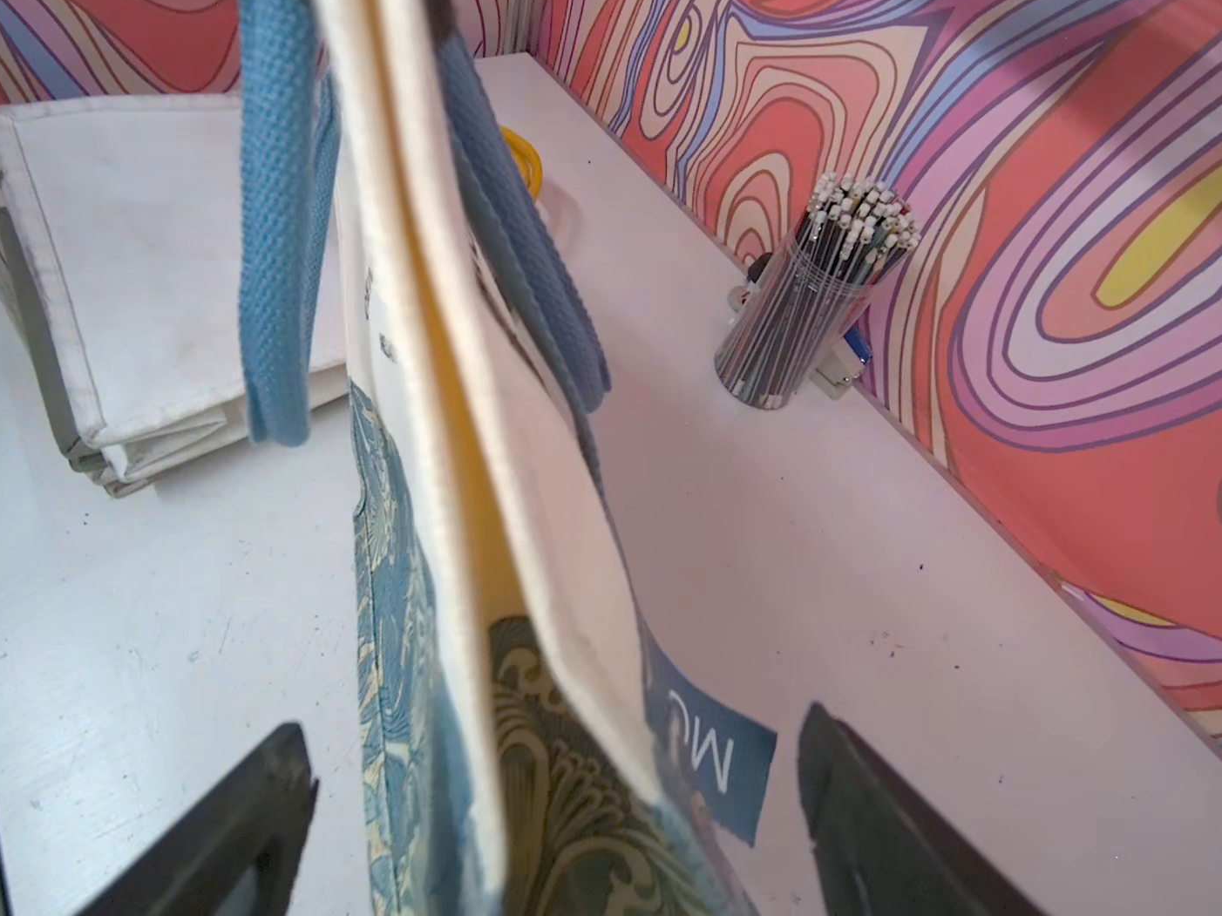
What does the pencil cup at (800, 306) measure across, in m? Just about 0.073 meters.
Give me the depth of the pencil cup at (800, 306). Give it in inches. 18.6 inches.
